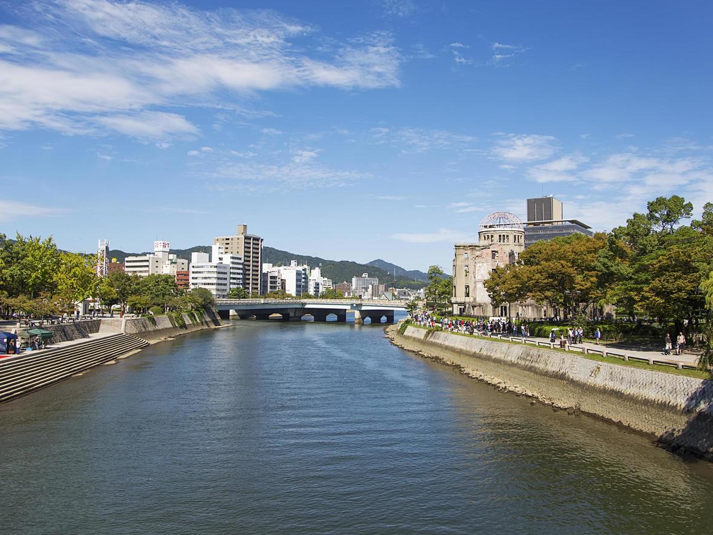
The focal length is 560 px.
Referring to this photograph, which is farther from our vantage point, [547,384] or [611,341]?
[611,341]

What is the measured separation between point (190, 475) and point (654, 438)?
22872mm

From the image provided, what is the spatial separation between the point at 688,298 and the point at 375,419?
23.4 meters

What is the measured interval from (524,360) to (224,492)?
99.6 feet

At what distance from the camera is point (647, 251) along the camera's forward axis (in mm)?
51177

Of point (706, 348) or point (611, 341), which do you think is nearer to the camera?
point (706, 348)

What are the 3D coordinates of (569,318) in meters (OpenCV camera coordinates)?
(27.84, 6.63, 72.48)

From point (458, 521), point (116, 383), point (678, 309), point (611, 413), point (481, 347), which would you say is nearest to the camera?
point (458, 521)

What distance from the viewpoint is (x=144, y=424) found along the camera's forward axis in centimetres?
3254

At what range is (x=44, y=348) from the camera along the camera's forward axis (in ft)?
167

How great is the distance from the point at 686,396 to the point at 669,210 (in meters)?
35.1

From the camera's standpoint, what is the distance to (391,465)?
25.3 m

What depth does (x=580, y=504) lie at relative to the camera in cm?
2144

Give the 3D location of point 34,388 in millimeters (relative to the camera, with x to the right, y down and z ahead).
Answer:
(-23712, 8928, 42149)

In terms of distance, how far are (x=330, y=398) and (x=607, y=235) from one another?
47993 millimetres

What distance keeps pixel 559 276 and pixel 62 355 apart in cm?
5036

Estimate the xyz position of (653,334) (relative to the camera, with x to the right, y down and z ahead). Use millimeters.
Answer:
(25153, 5642, 46807)

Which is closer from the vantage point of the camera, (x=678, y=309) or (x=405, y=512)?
(x=405, y=512)

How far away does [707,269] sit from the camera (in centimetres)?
3674

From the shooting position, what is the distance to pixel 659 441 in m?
28.0

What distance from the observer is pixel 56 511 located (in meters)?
20.5

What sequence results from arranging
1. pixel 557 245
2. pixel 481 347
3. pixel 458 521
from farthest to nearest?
pixel 557 245, pixel 481 347, pixel 458 521

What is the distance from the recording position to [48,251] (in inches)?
2861
